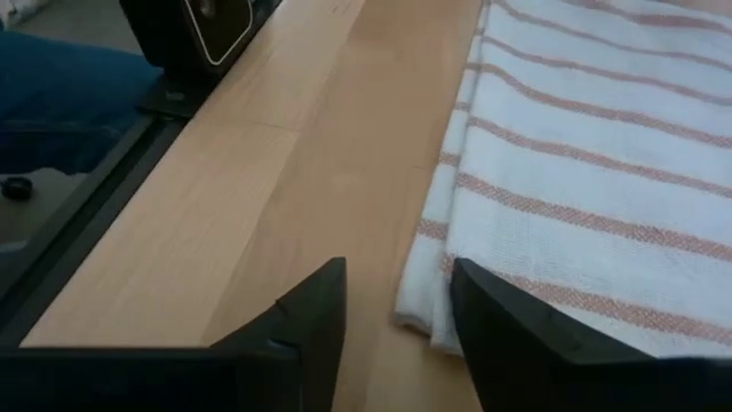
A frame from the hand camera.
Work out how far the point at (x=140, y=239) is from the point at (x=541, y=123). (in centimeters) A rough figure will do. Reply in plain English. The distance separating the point at (x=140, y=239) and the point at (x=541, y=123) is roughly 16 centimeters.
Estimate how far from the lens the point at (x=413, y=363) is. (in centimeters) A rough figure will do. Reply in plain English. Measured from the camera, the point at (x=413, y=363) is 10 centimeters away.
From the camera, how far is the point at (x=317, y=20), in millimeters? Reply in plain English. The estimated depth of the point at (x=317, y=20) from the camera is 196 millimeters.
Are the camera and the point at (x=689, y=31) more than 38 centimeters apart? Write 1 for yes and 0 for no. 0
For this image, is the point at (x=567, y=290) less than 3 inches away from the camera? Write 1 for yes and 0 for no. 0
